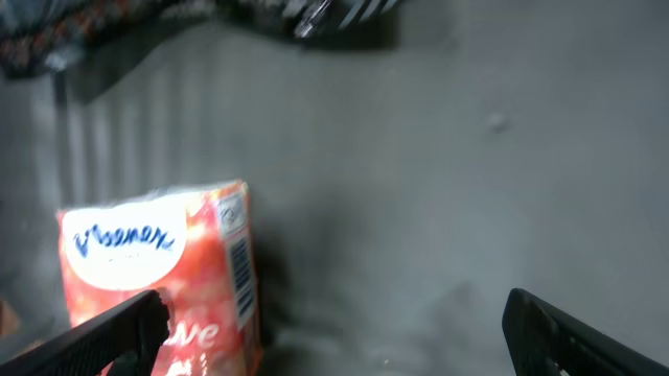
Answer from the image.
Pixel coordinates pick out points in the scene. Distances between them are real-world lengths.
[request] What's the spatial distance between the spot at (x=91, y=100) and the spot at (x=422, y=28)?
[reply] Straight line: 13.6 cm.
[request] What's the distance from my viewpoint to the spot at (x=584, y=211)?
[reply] Approximately 12.9 cm.
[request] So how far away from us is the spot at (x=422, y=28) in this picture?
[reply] Somewhere near 12.7 cm.
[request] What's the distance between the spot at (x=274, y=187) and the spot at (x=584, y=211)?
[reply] Best guess: 12.1 cm.
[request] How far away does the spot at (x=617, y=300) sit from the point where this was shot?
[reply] Estimated at 13.1 cm.
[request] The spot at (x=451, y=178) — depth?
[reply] Roughly 13.1 cm.
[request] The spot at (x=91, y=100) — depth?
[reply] About 13.8 cm.
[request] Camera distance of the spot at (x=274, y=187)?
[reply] Approximately 13.6 cm.
